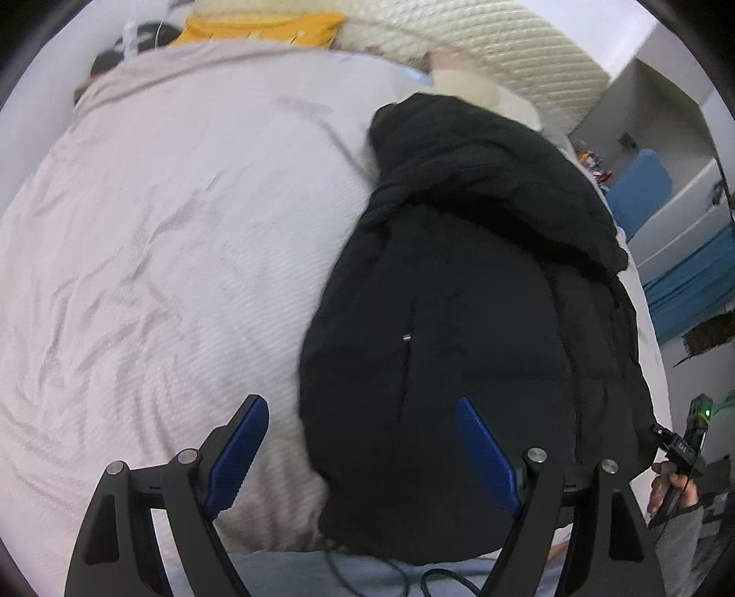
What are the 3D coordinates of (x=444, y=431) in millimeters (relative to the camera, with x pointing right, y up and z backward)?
(66, -91, -212)

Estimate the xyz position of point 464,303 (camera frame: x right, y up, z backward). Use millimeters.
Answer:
(101, 17, -270)

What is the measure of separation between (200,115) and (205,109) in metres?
0.025

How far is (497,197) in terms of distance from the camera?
0.259m

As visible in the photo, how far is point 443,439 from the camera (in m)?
0.208

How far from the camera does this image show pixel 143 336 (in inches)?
8.70

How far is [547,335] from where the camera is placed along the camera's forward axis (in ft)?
0.940

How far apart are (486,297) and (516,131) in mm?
233

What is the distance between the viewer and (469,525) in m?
0.173

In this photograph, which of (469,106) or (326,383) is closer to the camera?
(326,383)

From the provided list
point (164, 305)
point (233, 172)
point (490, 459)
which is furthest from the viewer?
point (233, 172)

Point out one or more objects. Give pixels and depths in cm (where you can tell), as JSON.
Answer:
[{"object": "black puffer jacket", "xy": [478, 294], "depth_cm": 27.8}, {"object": "pale bed cover", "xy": [183, 238], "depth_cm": 27.2}, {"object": "cream knitted blanket", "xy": [496, 41]}, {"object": "yellow pillow", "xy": [261, 27]}]

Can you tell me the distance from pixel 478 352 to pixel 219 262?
0.921ft

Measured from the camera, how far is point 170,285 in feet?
0.814

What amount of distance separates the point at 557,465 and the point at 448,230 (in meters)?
0.284

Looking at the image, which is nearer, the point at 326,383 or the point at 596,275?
the point at 326,383

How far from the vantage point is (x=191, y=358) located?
0.229 m

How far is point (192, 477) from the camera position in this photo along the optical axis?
62 mm
